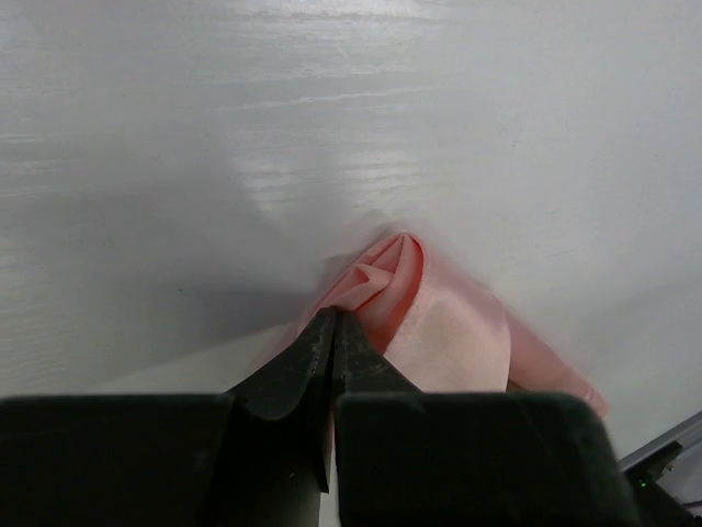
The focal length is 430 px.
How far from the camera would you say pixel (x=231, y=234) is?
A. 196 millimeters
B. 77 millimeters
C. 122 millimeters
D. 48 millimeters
C.

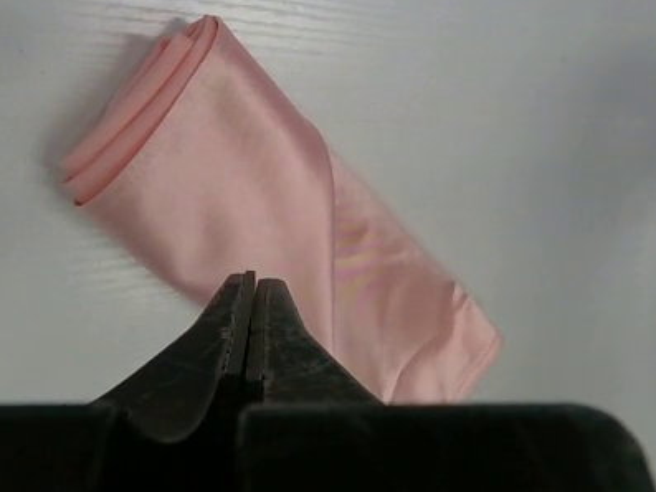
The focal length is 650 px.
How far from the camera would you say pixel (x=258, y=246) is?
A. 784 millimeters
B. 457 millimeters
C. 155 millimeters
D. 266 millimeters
D.

